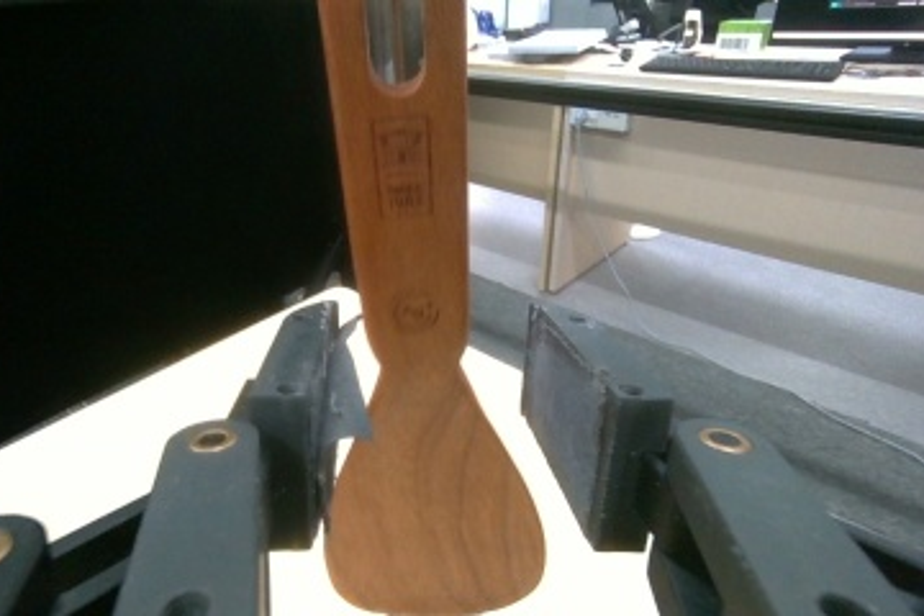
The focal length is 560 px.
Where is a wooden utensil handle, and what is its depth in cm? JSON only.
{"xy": [399, 121], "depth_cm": 8.4}
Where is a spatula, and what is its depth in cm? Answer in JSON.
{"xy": [432, 540], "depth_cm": 10.4}
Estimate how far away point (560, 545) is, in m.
0.431
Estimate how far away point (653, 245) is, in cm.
215.9
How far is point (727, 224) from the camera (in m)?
1.436
